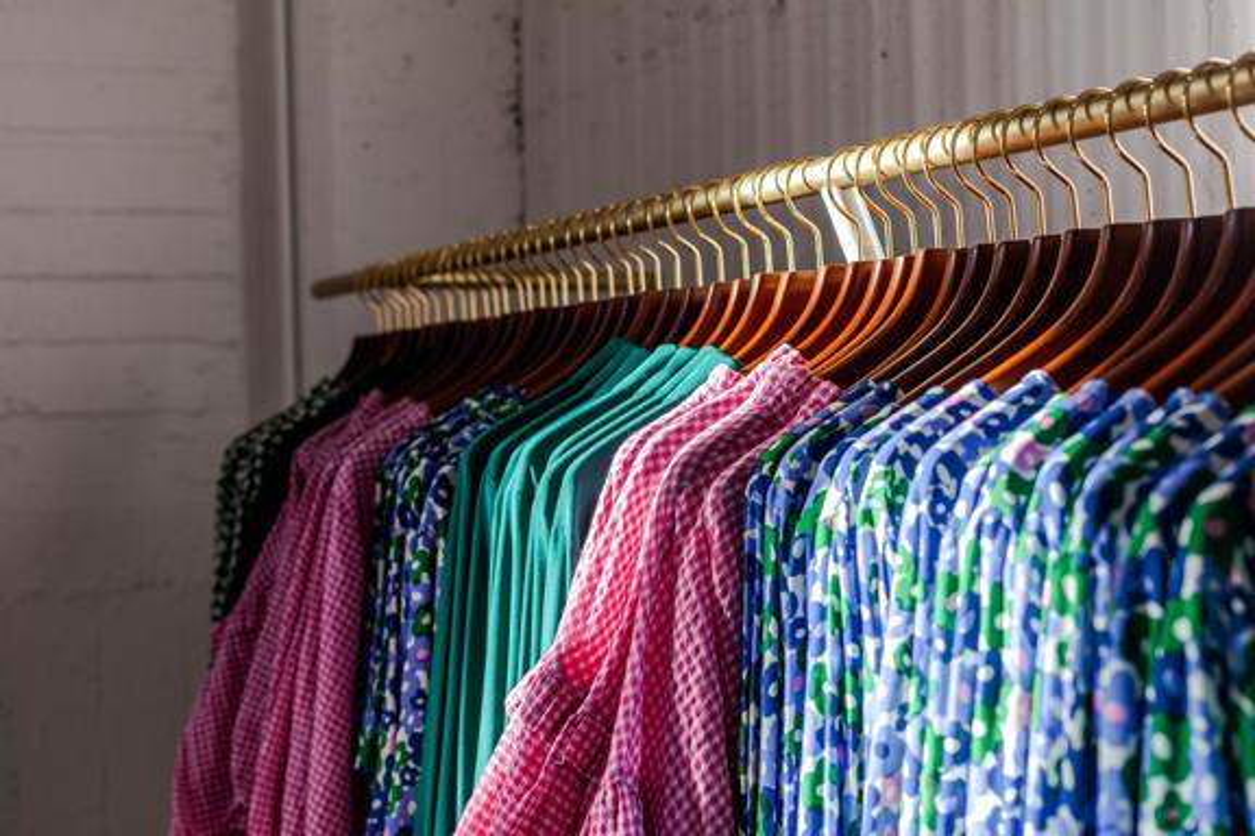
(1) Is the dark patterned garment at column 262, row 484 farther from the camera than the wooden hanger at column 1147, row 266, or is it the other way around?
Solution: dark patterned garment
